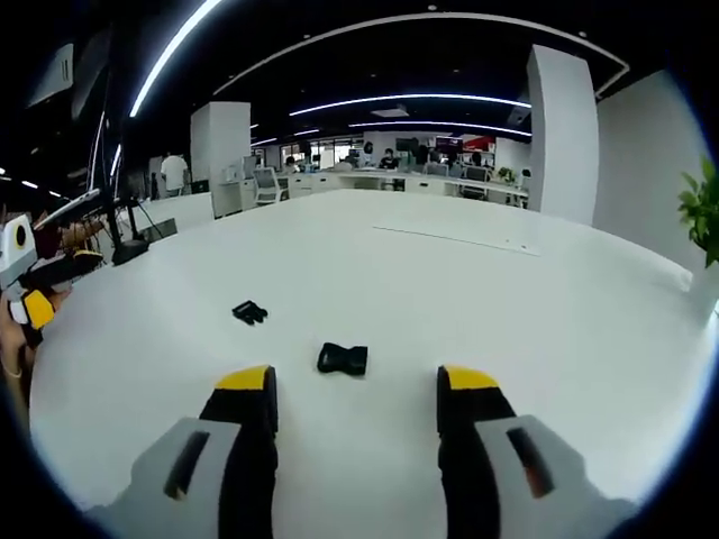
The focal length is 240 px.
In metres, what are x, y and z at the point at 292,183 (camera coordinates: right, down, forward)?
(-0.899, -1.151, 2.987)

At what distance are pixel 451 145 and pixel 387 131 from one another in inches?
61.31

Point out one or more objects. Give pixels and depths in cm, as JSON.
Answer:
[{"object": "white table", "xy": [517, 280], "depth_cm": 23.7}]

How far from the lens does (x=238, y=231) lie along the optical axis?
438 mm

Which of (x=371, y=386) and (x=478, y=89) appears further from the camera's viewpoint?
(x=478, y=89)

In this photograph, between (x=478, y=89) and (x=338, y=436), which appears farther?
(x=478, y=89)

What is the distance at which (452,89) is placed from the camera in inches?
129.75

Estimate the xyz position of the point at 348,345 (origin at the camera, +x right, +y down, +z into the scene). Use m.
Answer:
(-0.007, 0.053, 0.157)

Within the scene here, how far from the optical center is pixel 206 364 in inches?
5.21

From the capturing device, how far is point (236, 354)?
0.474 feet

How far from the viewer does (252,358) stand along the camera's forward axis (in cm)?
14.2

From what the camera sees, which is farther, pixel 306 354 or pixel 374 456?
pixel 306 354

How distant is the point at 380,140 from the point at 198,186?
4171mm

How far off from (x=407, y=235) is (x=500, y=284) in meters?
0.189

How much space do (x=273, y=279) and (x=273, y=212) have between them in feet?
1.316

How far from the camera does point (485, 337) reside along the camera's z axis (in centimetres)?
15.9

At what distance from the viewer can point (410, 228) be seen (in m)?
0.422

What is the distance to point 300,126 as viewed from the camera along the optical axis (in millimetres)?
5004
